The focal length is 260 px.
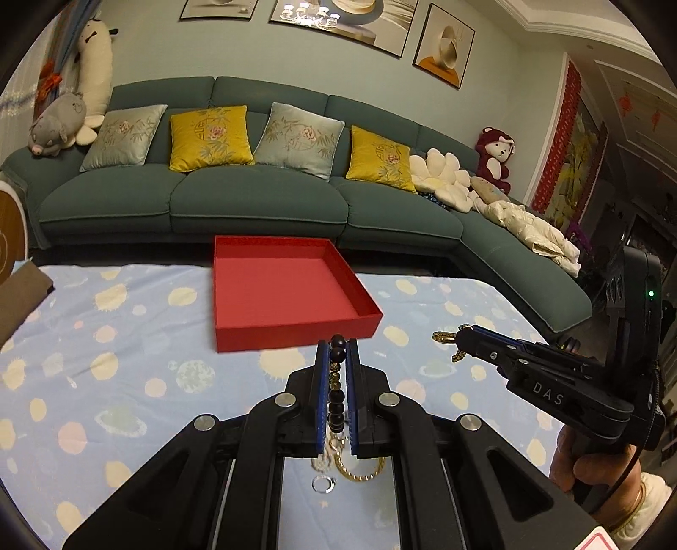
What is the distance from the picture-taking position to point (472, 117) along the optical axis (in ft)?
5.73

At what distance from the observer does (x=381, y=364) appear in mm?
373

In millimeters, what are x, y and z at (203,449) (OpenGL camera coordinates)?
(-34, -40, -49)

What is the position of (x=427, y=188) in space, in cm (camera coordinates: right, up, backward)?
(51.7, 57.1, -142.8)

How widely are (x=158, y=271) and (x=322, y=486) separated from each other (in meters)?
0.43

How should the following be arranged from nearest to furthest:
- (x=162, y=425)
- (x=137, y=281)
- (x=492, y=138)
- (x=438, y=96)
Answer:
1. (x=162, y=425)
2. (x=137, y=281)
3. (x=438, y=96)
4. (x=492, y=138)

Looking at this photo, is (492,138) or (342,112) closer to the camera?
(342,112)

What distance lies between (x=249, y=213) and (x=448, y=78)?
1.94 meters

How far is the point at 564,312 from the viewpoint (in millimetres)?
824

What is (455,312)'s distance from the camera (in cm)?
54.5

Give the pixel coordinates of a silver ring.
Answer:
(324, 483)

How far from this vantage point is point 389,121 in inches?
59.44

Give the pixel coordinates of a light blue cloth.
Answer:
(106,360)

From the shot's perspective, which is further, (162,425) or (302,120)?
(302,120)

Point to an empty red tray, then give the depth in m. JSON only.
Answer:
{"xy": [288, 330], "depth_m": 0.335}

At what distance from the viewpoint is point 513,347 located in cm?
14.4

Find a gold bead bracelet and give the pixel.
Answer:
(360,470)

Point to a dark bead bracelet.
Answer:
(337, 381)

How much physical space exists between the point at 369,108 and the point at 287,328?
1658 mm

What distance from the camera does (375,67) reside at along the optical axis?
52.77 inches

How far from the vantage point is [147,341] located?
284 mm

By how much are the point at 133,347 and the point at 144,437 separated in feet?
0.44

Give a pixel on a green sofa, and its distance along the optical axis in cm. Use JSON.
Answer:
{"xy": [254, 199], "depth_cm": 89.8}
